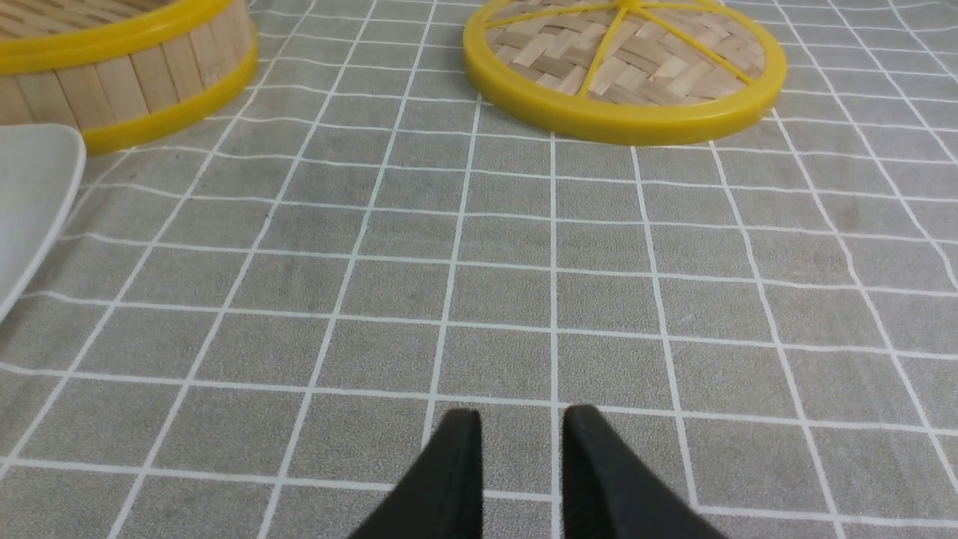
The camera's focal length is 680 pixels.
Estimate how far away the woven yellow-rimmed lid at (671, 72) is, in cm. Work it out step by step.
Real span ≈ 21.3 cm
Endpoints: (467, 72), (784, 72)
Span in the image = 784 − 467 = 317 px
Distance = focal length × real span / span in the image = 680 × 21.3 / 317 = 45.7 cm
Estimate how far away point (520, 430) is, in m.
0.26
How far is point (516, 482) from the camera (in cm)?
24.4
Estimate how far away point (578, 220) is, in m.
0.36
